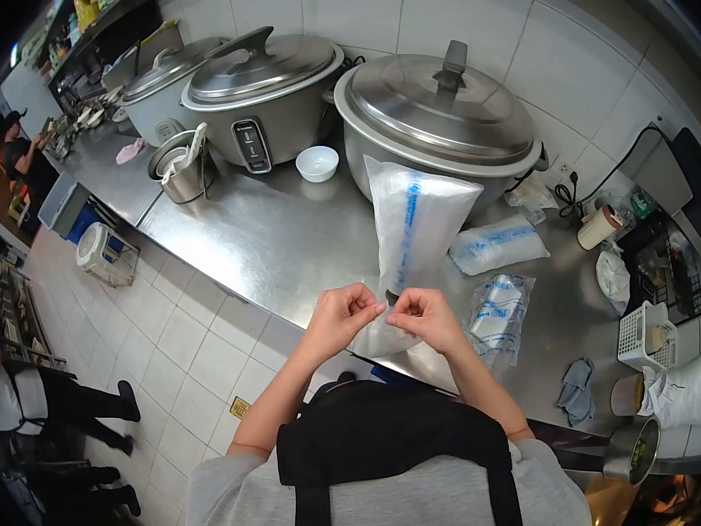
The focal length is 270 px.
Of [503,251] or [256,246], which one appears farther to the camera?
[256,246]

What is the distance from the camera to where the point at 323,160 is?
25.99 inches

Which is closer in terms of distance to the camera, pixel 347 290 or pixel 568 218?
pixel 347 290

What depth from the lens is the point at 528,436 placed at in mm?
266

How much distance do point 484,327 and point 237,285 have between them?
52.9 centimetres

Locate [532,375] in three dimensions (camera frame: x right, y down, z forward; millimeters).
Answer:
(407, 248, 463)

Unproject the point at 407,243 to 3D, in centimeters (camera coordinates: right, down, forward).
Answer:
(7.6, -2.6, 35.4)

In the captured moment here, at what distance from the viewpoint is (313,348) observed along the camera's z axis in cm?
30.4

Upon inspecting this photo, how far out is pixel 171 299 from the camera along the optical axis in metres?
1.366

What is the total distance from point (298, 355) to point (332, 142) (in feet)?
2.024

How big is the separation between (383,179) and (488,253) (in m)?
0.299

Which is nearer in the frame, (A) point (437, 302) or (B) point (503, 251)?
(A) point (437, 302)

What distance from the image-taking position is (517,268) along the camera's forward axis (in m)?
0.559

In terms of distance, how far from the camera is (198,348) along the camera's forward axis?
1.271m

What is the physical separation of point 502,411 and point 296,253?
0.494 m

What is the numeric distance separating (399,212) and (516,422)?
1.128 feet

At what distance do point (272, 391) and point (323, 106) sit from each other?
23.32 inches

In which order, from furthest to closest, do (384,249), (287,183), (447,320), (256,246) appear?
(287,183)
(256,246)
(384,249)
(447,320)

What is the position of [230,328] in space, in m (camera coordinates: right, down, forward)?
(-0.653, 0.348, 1.322)

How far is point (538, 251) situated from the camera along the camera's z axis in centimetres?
52.2

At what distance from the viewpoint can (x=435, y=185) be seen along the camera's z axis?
0.930 ft

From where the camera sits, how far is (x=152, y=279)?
1.413 metres

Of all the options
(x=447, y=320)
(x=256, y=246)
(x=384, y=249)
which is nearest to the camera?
(x=447, y=320)
